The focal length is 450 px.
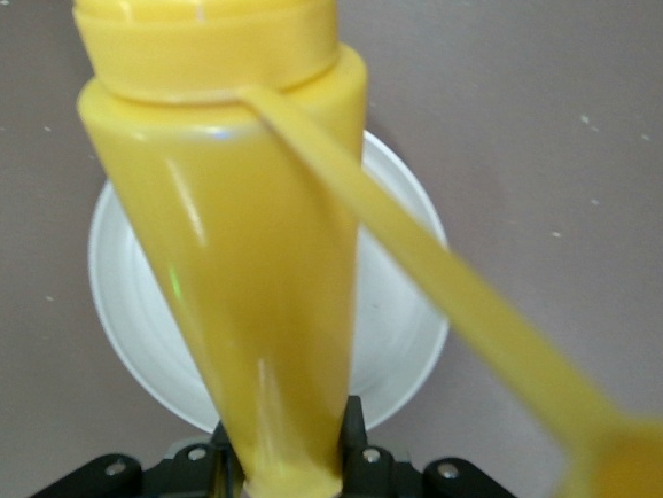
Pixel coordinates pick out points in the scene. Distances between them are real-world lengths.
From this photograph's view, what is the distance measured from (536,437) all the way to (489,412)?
0.107ft

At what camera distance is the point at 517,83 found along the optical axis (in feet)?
0.728

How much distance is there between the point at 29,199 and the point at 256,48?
0.262 m

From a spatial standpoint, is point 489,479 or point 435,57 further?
point 435,57

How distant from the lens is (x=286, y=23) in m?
0.079

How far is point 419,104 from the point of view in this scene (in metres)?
0.230

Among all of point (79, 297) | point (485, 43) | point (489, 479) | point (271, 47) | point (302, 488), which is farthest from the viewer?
point (79, 297)

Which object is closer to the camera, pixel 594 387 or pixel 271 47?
pixel 271 47

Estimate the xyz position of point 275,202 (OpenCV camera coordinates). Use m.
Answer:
(-0.010, -0.009, 0.083)

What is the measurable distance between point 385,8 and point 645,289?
200mm

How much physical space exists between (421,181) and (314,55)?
159 millimetres

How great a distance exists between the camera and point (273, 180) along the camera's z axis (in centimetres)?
8.2

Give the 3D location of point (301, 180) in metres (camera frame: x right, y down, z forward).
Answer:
(-0.006, -0.013, 0.084)

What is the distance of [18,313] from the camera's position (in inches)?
11.52

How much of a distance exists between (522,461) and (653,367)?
9.3 centimetres

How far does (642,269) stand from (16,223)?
0.368m

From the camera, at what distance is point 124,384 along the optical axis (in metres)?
0.294

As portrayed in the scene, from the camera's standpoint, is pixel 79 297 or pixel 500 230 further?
pixel 79 297

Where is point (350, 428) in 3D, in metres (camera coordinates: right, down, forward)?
(0.006, 0.054, 0.132)

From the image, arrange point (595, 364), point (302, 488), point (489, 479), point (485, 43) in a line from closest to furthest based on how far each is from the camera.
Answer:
1. point (489, 479)
2. point (302, 488)
3. point (485, 43)
4. point (595, 364)

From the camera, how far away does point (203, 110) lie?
0.077 metres

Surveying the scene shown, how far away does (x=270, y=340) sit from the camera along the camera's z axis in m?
0.099

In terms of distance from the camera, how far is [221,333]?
98 millimetres
